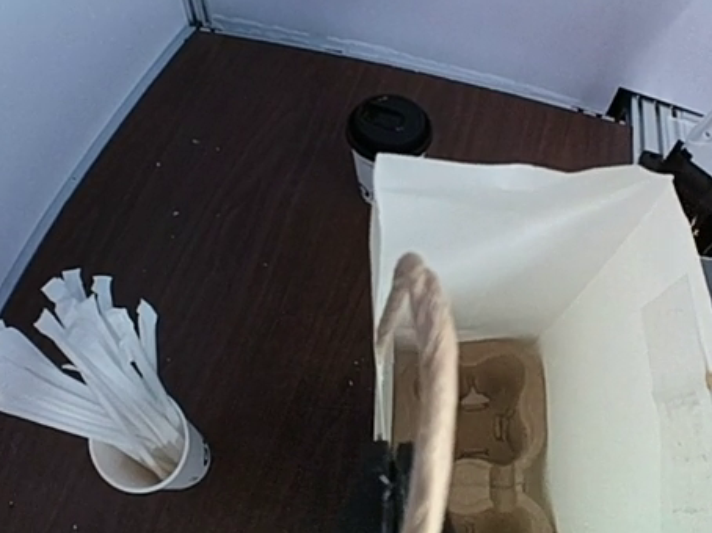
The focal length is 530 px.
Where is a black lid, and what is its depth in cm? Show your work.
Position in the image: (385, 121)
Edges: (346, 130), (429, 121)
Apparent span = √((429 − 346)² + (130 − 121)²) = 83 px
Actual span ≈ 8.4 cm
Depth = focal length × actual span ÷ apparent span = 530 × 8.4 ÷ 83 = 53.6 cm
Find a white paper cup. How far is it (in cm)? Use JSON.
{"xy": [130, 477], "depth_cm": 35.2}
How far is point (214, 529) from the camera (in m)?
0.403
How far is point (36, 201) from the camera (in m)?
0.586
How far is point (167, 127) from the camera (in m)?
0.683
